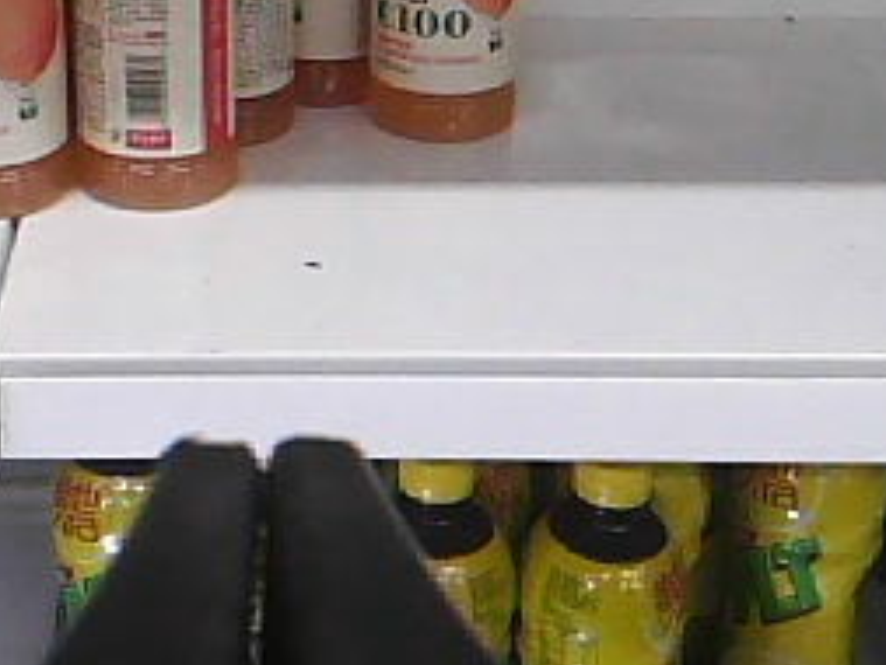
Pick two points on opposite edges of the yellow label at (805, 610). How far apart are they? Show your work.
Real size ≈ 5.9 cm
Endpoints: (725, 605), (857, 614)
Size in pixels = sqrt((857 - 725)^2 + (614 - 605)^2) = 132 px
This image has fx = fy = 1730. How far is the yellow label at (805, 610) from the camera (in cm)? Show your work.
Depth = focal length * real size / size in pixels = 1730 * 5.9 / 132 = 77.3 cm
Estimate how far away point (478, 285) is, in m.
0.623
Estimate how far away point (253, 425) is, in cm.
57.6
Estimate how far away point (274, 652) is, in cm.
9.8
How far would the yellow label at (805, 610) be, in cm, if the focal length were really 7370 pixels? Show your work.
Depth = focal length * real size / size in pixels = 7370 * 5.9 / 132 = 329.4 cm
